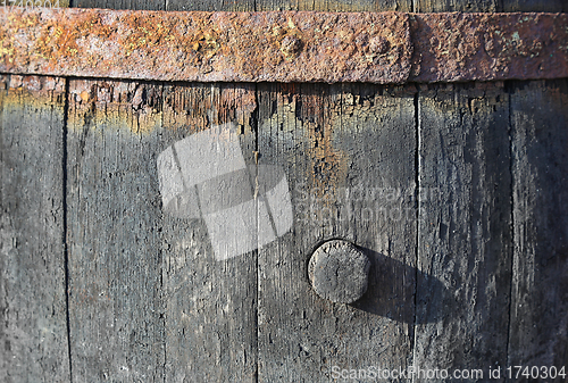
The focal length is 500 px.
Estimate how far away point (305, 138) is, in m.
0.34
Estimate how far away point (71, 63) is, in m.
0.32
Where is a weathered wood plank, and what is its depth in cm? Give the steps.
Position in the image: (115, 232)
Edge pixels: (113, 82), (117, 380)
Size in pixels = √((117 - 113)² + (380 - 82)²) = 298 px
True size ≈ 20.5 cm
Distance from the camera = focal length × true size / size in pixels = 500 × 20.5 / 298 = 34.4 cm
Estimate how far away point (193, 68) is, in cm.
32.0
